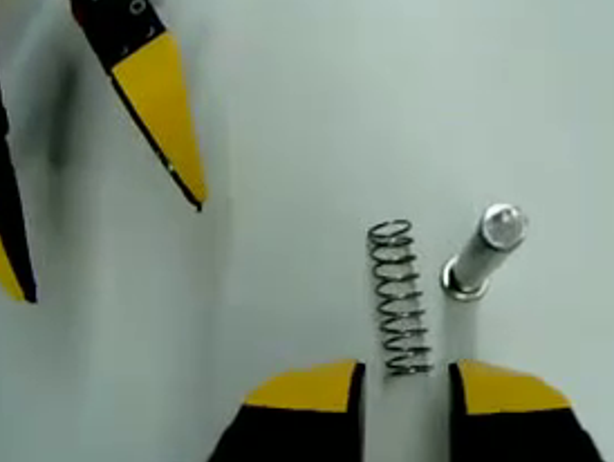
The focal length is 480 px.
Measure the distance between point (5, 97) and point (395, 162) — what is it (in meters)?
0.211

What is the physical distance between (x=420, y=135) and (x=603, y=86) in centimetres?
9.1

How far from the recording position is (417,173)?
0.172 m

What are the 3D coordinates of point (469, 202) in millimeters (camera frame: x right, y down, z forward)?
(59, -9, 165)

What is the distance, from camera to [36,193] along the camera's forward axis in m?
0.192

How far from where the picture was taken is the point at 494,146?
6.74 inches

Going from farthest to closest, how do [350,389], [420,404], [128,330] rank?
[128,330] → [420,404] → [350,389]

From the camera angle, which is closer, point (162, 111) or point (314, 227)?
point (162, 111)

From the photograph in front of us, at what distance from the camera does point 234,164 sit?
0.183 meters

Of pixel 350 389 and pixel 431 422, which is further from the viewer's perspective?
pixel 431 422

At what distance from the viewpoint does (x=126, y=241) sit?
17.9 centimetres

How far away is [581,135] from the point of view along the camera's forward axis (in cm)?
16.7

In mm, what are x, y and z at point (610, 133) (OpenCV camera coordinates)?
(126, -38, 165)

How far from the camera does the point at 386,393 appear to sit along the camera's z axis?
148mm

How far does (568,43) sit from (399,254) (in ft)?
0.428

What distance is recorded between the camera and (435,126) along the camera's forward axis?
177 mm

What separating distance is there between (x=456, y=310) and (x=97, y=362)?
0.436 feet

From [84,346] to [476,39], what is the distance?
211mm

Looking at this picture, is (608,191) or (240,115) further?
(240,115)

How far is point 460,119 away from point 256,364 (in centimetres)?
12.1

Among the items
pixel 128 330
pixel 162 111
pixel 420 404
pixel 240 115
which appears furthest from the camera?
pixel 240 115

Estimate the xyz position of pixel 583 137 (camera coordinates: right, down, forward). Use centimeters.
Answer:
(11.2, -3.5, 16.6)

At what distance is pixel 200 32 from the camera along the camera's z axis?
210 millimetres
